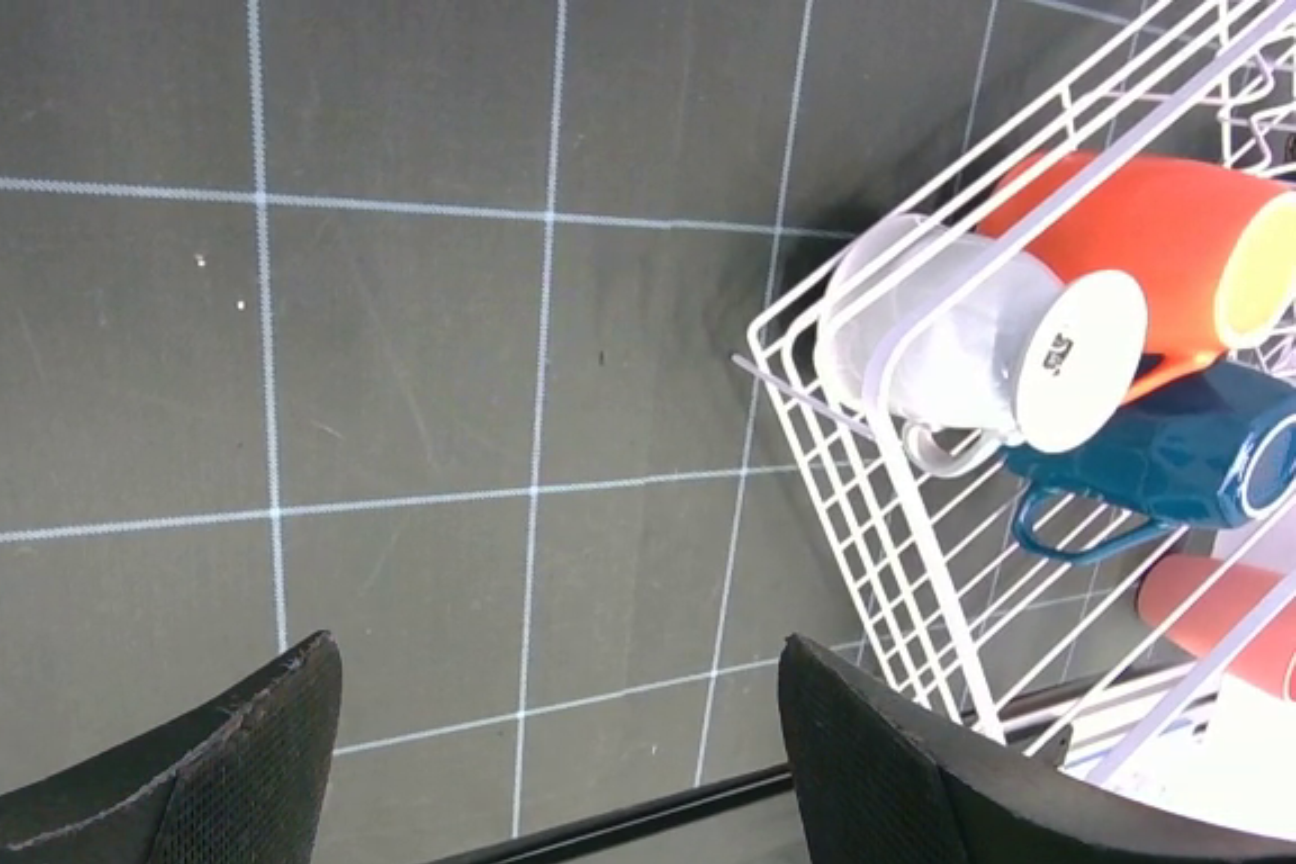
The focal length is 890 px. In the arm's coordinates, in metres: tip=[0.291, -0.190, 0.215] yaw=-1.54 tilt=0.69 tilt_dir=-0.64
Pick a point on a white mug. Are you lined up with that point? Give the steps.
White mug: pixel (1033, 358)
Where the gripper would land, going straight down: (303, 421)
Offset right in the picture ≈ 0.225 m
Offset up in the picture ≈ 0.025 m
Picture right, in the arm's axes = (cos(yaw), sin(yaw)) = (cos(-1.54), sin(-1.54)) = (0.031, -1.000)
Picture up, in the arm's axes = (-sin(yaw), cos(yaw)) = (1.000, 0.031)
Move = offset right × picture right + offset up × picture up = 0.225 × (0.031, -1.000) + 0.025 × (1.000, 0.031) = (0.032, -0.224) m
Target = tip + move = (0.291, -0.190) + (0.032, -0.224) = (0.323, -0.414) m
Length of the move = √(0.032² + (-0.224)²) = 0.226 m
Lined up (within 0.02 m)? 0.226 ≥ 0.02, so no
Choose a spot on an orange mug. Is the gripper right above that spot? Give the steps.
Orange mug: pixel (1202, 235)
Where the gripper would land, going straight down: (303, 421)
Offset right in the picture ≈ 0.303 m
Offset up in the picture ≈ 0.066 m
Picture right, in the arm's axes = (cos(yaw), sin(yaw)) = (cos(-1.54), sin(-1.54)) = (0.031, -1.000)
Picture up, in the arm's axes = (-sin(yaw), cos(yaw)) = (1.000, 0.031)
Move = offset right × picture right + offset up × picture up = 0.303 × (0.031, -1.000) + 0.066 × (1.000, 0.031) = (0.075, -0.301) m
Target = tip + move = (0.291, -0.190) + (0.075, -0.301) = (0.366, -0.491) m
Length of the move = √(0.075² + (-0.301)²) = 0.310 m
Lined up (within 0.02 m)? 0.310 ≥ 0.02, so no
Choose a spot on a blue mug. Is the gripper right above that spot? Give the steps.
Blue mug: pixel (1198, 451)
Where the gripper would land, going straight down: (303, 421)
Offset right in the picture ≈ 0.344 m
Offset up in the picture ≈ -0.022 m
Picture right, in the arm's axes = (cos(yaw), sin(yaw)) = (cos(-1.54), sin(-1.54)) = (0.031, -1.000)
Picture up, in the arm's axes = (-sin(yaw), cos(yaw)) = (1.000, 0.031)
Move = offset right × picture right + offset up × picture up = 0.344 × (0.031, -1.000) + (-0.022) × (1.000, 0.031) = (-0.011, -0.345) m
Target = tip + move = (0.291, -0.190) + (-0.011, -0.345) = (0.280, -0.535) m
Length of the move = √((-0.011)² + (-0.345)²) = 0.345 m
Lined up (within 0.02 m)? 0.345 ≥ 0.02, so no
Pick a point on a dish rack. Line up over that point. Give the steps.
Dish rack: pixel (939, 583)
Where the gripper would land, going straight down: (303, 421)
Offset right in the picture ≈ 0.213 m
Offset up in the picture ≈ -0.064 m
Picture right, in the arm's axes = (cos(yaw), sin(yaw)) = (cos(-1.54), sin(-1.54)) = (0.031, -1.000)
Picture up, in the arm's axes = (-sin(yaw), cos(yaw)) = (1.000, 0.031)
Move = offset right × picture right + offset up × picture up = 0.213 × (0.031, -1.000) + (-0.064) × (1.000, 0.031) = (-0.057, -0.215) m
Target = tip + move = (0.291, -0.190) + (-0.057, -0.215) = (0.234, -0.405) m
Length of the move = √((-0.057)² + (-0.215)²) = 0.222 m
Lined up before the move (within 0.02 m)? 0.222 ≥ 0.02, so no
